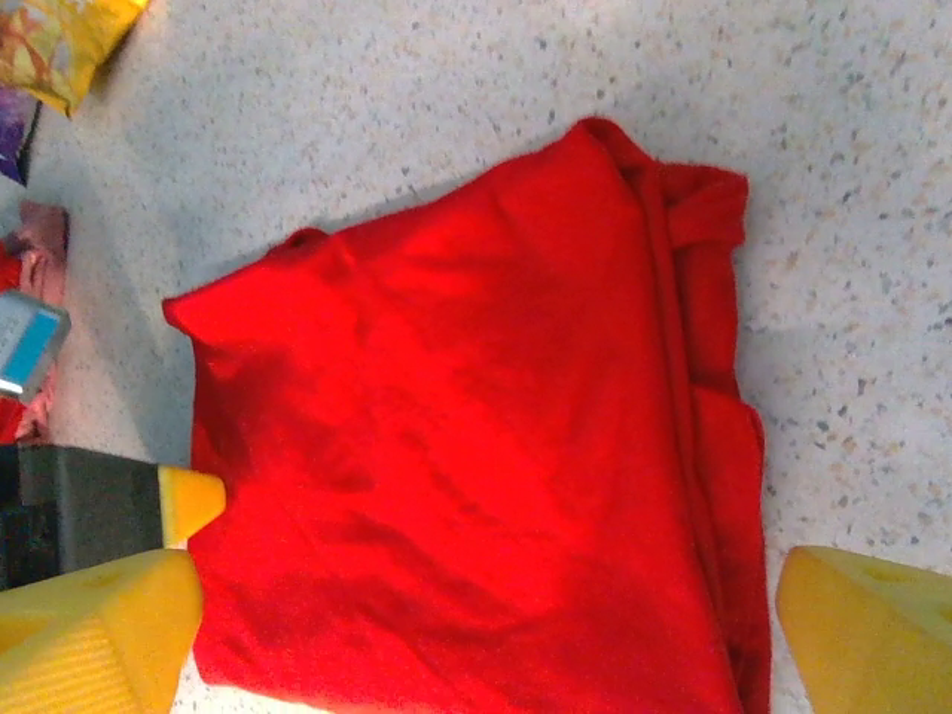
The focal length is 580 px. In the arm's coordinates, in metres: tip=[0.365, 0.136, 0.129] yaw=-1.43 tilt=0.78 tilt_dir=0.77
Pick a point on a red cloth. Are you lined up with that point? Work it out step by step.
Red cloth: at (478, 430)
Spot straight below the gripper: (644, 516)
Gap right in the picture ~ -0.059 m
Gap up in the picture ~ 0.027 m
Picture right, in the arm's axes = (cos(yaw), sin(yaw)) = (cos(-1.43), sin(-1.43)) = (0.140, -0.990)
Picture up, in the arm's axes = (-sin(yaw), cos(yaw)) = (0.990, 0.140)
Move = gap right * picture right + gap up * picture up = -0.059 * (0.140, -0.990) + 0.027 * (0.990, 0.140) = (0.018, 0.062) m
Target = tip + move = (0.365, 0.136) + (0.018, 0.062) = (0.383, 0.198) m
Distance to move = sqrt(0.018**2 + 0.062**2) = 0.065 m
Lined up (within 0.02 m)? 0.065 >= 0.02, so no
